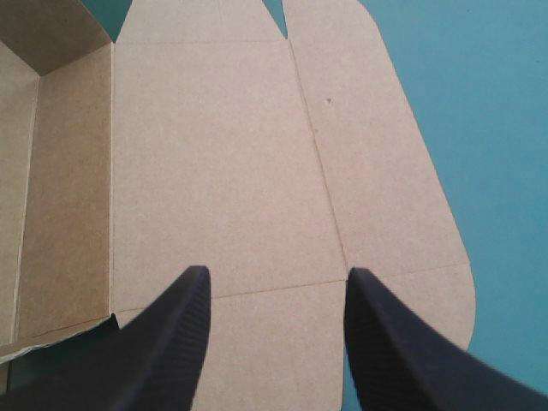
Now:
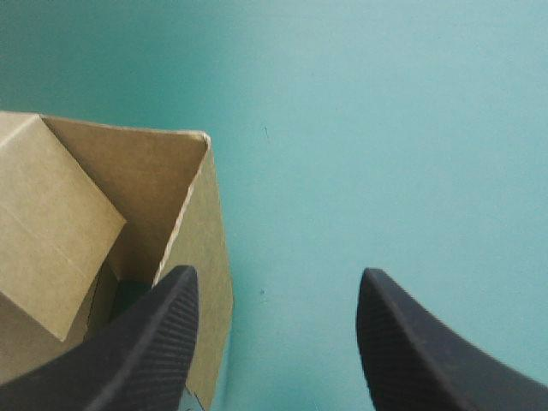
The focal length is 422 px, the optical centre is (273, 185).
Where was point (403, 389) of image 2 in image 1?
on the gripper
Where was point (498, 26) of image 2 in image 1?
out of view
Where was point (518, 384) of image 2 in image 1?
on the gripper
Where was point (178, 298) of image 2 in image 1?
on the gripper
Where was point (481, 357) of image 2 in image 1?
on the gripper
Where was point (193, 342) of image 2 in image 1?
on the gripper
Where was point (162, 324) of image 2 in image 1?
on the gripper
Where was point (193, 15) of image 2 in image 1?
out of view
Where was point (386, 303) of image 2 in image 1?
on the gripper
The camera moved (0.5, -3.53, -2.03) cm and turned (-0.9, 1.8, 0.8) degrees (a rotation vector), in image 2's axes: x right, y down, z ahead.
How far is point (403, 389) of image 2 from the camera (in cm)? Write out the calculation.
Same point in image 1: it moves with the camera, so can't triangulate
Depth by eye ≈ 8.5 cm
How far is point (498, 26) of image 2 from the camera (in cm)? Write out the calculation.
Same point in image 1: out of view, so can't triangulate
Depth by eye ≈ 49.9 cm
